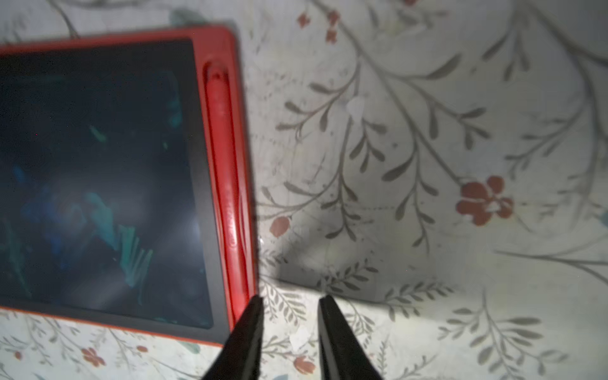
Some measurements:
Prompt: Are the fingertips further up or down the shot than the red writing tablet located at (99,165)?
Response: down

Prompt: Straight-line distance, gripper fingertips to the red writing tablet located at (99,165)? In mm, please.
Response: 109

